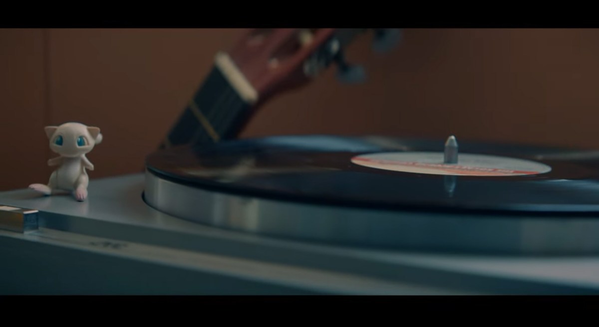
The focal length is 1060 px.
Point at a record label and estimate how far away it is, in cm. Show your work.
Location: (457, 170)
Edge pixels: (353, 159), (550, 168)
Apparent size = sqrt((550 - 353)^2 + (168 - 159)^2) = 197 px
True size: about 11.6 cm
Distance = focal length * true size / apparent size = 1060 * 11.6 / 197 = 62.4 cm
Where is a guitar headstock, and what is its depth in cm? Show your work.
Location: (296, 56)
Edge pixels: (217, 57), (397, 38)
Apparent size = sqrt((397 - 217)^2 + (57 - 38)^2) = 181 px
True size: about 12.8 cm
Distance = focal length * true size / apparent size = 1060 * 12.8 / 181 = 75.0 cm
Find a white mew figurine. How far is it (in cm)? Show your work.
Location: (70, 159)
Edge pixels: (62, 191), (78, 122)
Apparent size = sqrt((78 - 62)^2 + (191 - 122)^2) = 71 px
True size: about 3.6 cm
Distance = focal length * true size / apparent size = 1060 * 3.6 / 71 = 53.7 cm
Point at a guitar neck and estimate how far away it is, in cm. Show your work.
Location: (214, 108)
Edge pixels: (162, 147), (242, 75)
Apparent size = sqrt((242 - 162)^2 + (147 - 75)^2) = 108 px
True size: about 7.6 cm
Distance = focal length * true size / apparent size = 1060 * 7.6 / 108 = 74.6 cm
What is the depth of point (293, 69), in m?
0.75
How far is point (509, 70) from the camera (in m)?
0.93
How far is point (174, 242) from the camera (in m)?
0.48
